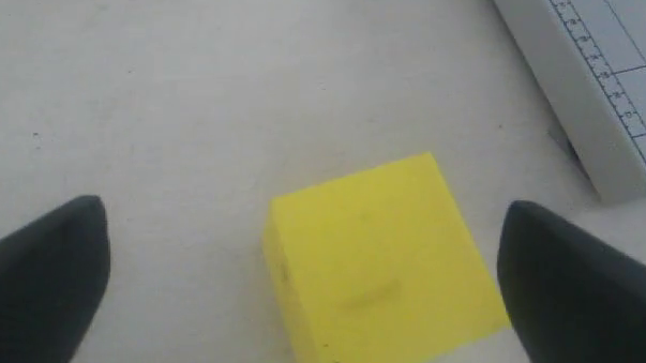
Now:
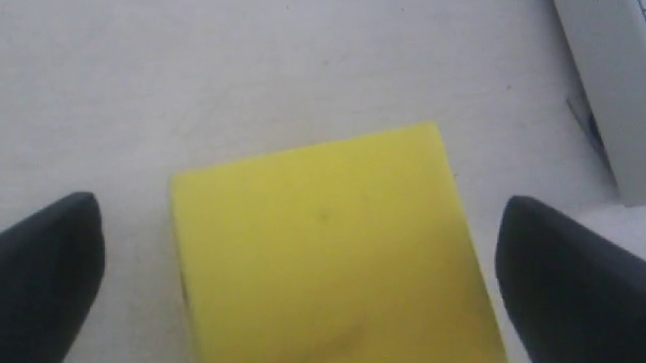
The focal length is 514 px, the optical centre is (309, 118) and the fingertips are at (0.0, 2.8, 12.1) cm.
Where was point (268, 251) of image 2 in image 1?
[333, 239]
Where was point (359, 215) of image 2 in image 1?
[386, 214]
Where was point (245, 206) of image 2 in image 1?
[316, 213]
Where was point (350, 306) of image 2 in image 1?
[389, 268]
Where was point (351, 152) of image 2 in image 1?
[377, 176]
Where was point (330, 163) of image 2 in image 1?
[364, 184]
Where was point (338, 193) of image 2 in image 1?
[371, 202]
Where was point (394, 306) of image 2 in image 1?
[417, 267]
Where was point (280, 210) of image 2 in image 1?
[336, 214]
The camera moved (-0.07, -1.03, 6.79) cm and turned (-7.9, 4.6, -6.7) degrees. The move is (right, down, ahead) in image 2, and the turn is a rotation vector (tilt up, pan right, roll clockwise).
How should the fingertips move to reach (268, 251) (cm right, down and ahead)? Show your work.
In image 1: (333, 239)
Lens distortion: small
Without the rotation = (333, 239) rotated by (7.9, -4.6, 6.7) degrees = (282, 166)
Shift in y = 166 − 251 = -85 px
Pixels from centre = 166 − 118 = 48 px
Depth = (focal length × move down − pixels from centre × move ahead) ÷ shift = (514 × (-1.03) − 48 × 6.79) ÷ (-85) = (-529.42 − 325.92) ÷ (-85) = -855.34 ÷ (-85) = 10.1 cm
Right of the camera = (x − centre x) × depth ÷ focal length = (268 − 309) × 10.1 ÷ 514 = -0.8 cm
Down from the camera = (y − centre y) × depth ÷ focal length = (251 − 118) × 10.1 ÷ 514 = 2.6 cm
Offset = (right, down, depth) − fingertips = (-0.8, 2.6, 10.1) − (0.0, 2.8, 12.1) = (-0.8, -0.2, -2.0) cm
Between the fingers? yes
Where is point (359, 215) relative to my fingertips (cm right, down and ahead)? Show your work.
In image 1: (386, 214)
Lens distortion: small
Without the rotation = (386, 214) rotated by (7.9, -4.6, 6.7) degrees = (336, 147)
Shift in y = 147 − 215 = -68 px
Pixels from centre = 147 − 118 = 29 px
Depth = (focal length × move down − pixels from centre × move ahead) ÷ shift = (514 × (-1.03) − 29 × 6.79) ÷ (-68) = (-529.42 − 196.91) ÷ (-68) = -726.33 ÷ (-68) = 10.7 cm
Right of the camera = (x − centre x) × depth ÷ focal length = (359 − 309) × 10.7 ÷ 514 = 1.0 cm
Down from the camera = (y − centre y) × depth ÷ focal length = (215 − 118) × 10.7 ÷ 514 = 2.0 cm
Offset = (right, down, depth) − fingertips = (1.0, 2.0, 10.7) − (0.0, 2.8, 12.1) = (1.0, -0.8, -1.4) cm
Between the fingers? maybe
